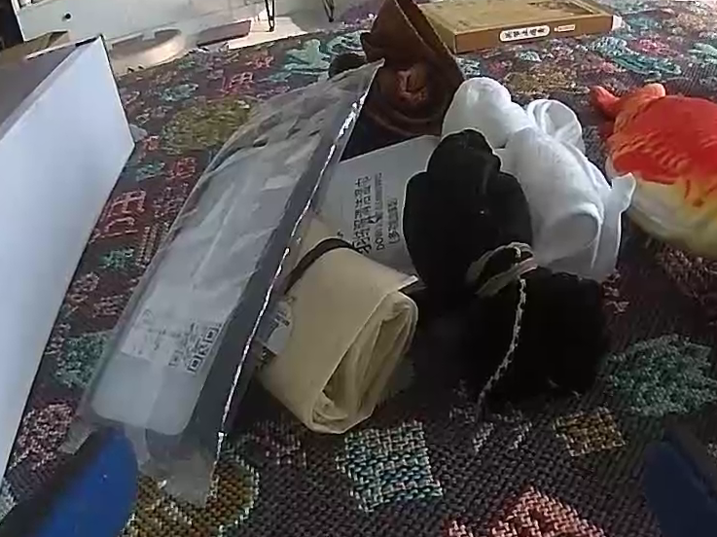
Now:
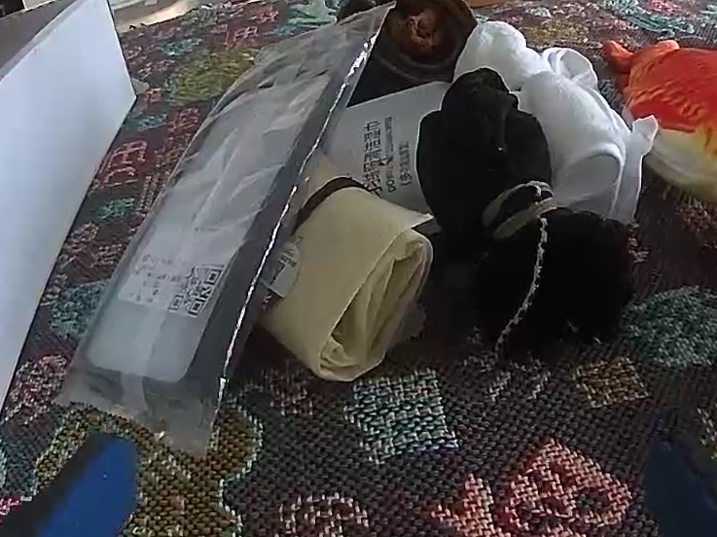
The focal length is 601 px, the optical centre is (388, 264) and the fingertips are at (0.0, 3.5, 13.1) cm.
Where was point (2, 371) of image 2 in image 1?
[9, 417]
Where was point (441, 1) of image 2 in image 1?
[429, 57]
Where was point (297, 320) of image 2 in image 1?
[290, 376]
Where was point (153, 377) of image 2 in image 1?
[155, 430]
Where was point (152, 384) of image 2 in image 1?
[154, 436]
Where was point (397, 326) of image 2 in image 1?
[385, 381]
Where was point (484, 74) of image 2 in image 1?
[468, 135]
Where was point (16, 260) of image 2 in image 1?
[21, 310]
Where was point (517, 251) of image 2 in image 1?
[499, 309]
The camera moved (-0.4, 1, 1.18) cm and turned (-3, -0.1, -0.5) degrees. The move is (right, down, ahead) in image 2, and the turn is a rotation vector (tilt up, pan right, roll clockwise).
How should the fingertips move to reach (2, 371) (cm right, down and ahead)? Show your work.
Match in image 1: (9, 417)
Lens distortion: too large to triangulate
Depth by eye ≈ 22.1 cm
Right of the camera ≈ -16.9 cm
Down from the camera ≈ 4.7 cm
Offset = (right, down, depth) − fingertips = (-16.9, 4.7, 22.1) − (0.0, 3.5, 13.1) = (-16.9, 1.2, 9.0) cm
Between the fingers? no
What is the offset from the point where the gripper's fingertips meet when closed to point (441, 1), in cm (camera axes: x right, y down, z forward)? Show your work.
Match in image 1: (429, 57)
Lens distortion: too large to triangulate
Depth by eye ≈ 31.5 cm
Right of the camera ≈ 3.0 cm
Down from the camera ≈ -14.8 cm
Offset = (right, down, depth) − fingertips = (3.0, -14.8, 31.5) − (0.0, 3.5, 13.1) = (3.0, -18.3, 18.4) cm
Between the fingers? no
